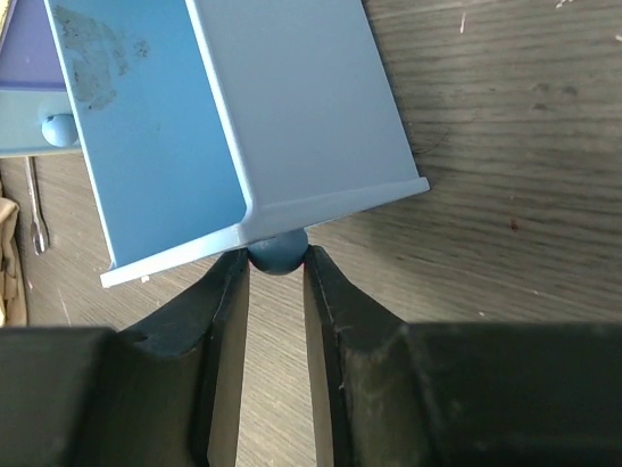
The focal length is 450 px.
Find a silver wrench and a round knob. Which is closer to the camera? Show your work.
Silver wrench: pixel (40, 234), depth ≈ 41.6 cm
Round knob: pixel (59, 131), depth ≈ 24.2 cm
Compare the depths: 24.2 < 41.6
Closer: round knob
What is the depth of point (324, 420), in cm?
9.2
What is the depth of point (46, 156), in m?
0.391
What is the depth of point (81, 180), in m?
0.339
